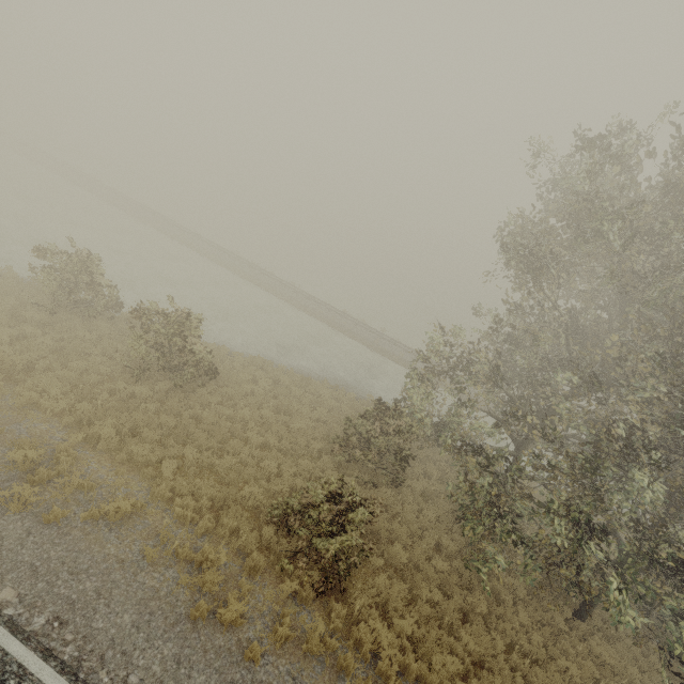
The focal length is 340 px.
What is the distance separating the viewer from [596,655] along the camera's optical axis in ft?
35.3

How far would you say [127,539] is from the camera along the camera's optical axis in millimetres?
7703

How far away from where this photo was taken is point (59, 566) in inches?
264

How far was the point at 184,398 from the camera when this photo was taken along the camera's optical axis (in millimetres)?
13195

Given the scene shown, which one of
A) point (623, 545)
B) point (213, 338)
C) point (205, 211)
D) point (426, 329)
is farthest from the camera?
point (205, 211)

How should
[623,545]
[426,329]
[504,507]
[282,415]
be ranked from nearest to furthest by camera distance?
[623,545], [504,507], [282,415], [426,329]

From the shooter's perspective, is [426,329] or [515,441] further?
[426,329]

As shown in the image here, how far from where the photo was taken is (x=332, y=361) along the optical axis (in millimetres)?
24625

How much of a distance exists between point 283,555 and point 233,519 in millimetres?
1631

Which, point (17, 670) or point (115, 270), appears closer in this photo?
point (17, 670)

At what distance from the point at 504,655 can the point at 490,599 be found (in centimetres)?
174

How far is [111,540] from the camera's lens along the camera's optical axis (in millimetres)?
7539

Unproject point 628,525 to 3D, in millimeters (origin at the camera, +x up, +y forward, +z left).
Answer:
(-5020, 9367, -7860)

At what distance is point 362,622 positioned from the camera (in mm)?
7984

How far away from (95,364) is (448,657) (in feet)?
44.7

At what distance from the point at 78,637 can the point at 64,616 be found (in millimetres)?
476

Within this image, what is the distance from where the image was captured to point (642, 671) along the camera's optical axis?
11.0 meters

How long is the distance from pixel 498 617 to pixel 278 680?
732 centimetres

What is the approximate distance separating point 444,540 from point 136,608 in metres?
9.23

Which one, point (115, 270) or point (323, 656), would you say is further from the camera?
point (115, 270)

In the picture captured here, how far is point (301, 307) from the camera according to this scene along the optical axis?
33.6 m
